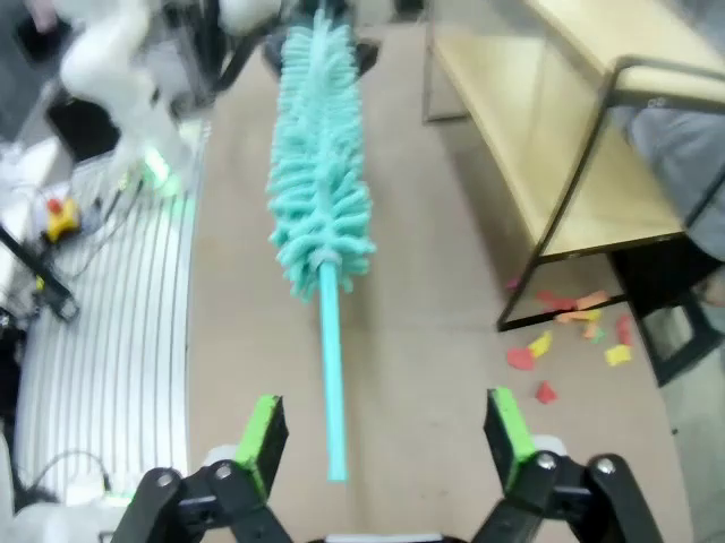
Is the point at x=642, y=517 nearer to the camera than the point at x=62, y=223, or the other way round? -> point at x=642, y=517
Is the point at x=497, y=72 nearer to the camera than the point at x=446, y=165, or the other way round? -> point at x=497, y=72
Is the point at x=151, y=420 nearer to the camera than the point at x=489, y=236, or the other way round? -> point at x=489, y=236
How far is the point at x=460, y=178 from me, looking through this camera, in meters? Leave out the unit. -> 0.579
Q: distance between the point at x=460, y=178 and the point at x=489, y=236, in meters? Leave out the unit. -> 0.112
